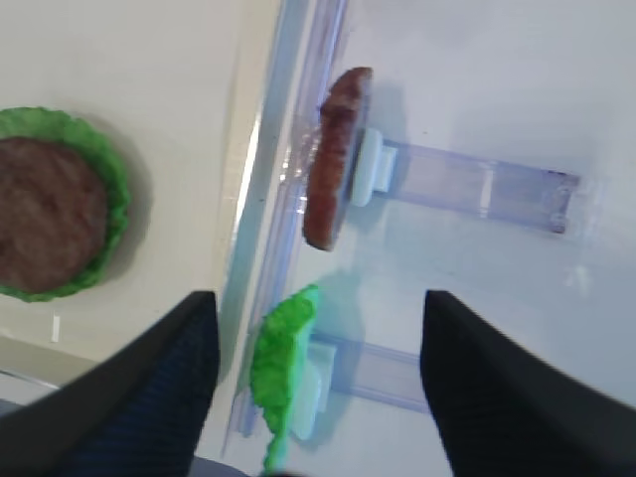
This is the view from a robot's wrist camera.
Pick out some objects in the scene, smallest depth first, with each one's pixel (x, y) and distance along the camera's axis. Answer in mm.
brown burger patty: [344, 112]; 197 mm
brown burger patty: [54, 208]; 271 mm
green lettuce: [41, 123]; 294 mm

